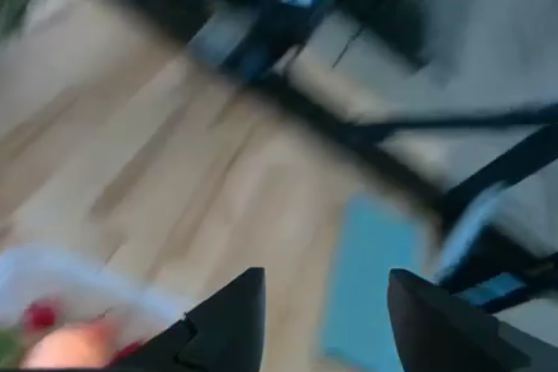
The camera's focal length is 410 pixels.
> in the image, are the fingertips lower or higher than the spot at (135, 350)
Higher.
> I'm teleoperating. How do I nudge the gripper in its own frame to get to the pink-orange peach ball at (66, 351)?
16.8 centimetres left, 13.2 centimetres down, 13.8 centimetres forward.
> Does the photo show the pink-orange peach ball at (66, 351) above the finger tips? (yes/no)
No.
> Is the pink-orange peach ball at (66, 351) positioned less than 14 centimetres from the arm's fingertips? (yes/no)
No.
